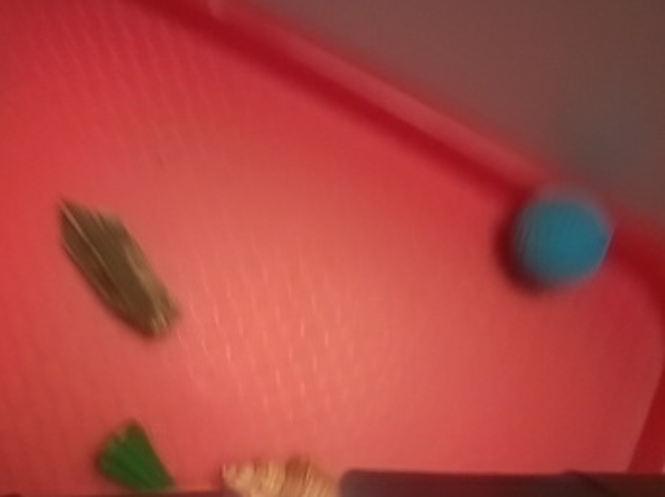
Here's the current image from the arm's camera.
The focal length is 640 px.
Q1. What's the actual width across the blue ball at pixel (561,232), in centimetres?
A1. 4 centimetres

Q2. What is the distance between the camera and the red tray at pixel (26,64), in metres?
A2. 0.28 metres

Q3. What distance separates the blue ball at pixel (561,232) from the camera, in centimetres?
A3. 28 centimetres

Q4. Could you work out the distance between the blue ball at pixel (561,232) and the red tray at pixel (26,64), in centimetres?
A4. 25 centimetres

